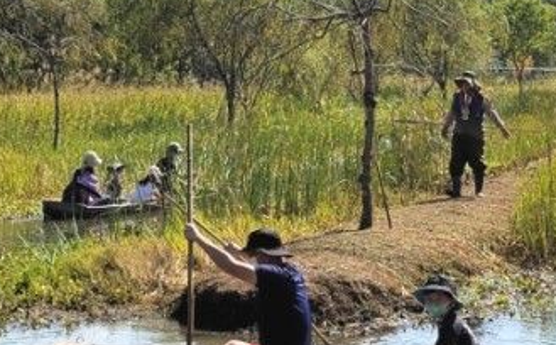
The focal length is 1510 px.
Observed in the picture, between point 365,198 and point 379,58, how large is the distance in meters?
2.87

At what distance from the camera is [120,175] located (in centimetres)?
2283

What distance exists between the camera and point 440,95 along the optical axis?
3085cm

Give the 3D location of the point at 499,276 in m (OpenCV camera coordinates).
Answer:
(2.35, 1.10, 16.03)

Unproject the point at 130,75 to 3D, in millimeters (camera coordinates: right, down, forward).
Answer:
(-4905, -3243, 50548)

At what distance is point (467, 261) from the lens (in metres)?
16.1

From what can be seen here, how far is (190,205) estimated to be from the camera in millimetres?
10954

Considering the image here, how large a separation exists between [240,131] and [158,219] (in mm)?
1728

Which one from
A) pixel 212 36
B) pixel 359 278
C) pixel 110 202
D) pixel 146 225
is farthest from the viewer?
pixel 212 36

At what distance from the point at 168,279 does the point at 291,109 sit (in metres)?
9.27

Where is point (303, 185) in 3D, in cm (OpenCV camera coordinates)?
(31, 16, 1863)

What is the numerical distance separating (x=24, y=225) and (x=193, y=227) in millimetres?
11805

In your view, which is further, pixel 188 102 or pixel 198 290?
pixel 188 102

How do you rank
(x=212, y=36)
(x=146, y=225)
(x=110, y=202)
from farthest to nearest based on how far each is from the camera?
(x=212, y=36) > (x=110, y=202) > (x=146, y=225)

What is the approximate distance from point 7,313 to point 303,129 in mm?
7736

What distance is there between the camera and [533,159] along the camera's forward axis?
26039 mm

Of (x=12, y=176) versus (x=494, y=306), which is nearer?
(x=494, y=306)

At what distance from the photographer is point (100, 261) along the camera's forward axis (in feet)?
50.6

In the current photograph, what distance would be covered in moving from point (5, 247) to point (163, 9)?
1780 centimetres

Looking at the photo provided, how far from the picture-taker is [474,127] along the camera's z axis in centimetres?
1955

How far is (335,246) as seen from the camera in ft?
50.5

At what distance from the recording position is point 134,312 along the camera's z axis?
572 inches

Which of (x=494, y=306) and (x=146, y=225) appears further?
(x=146, y=225)
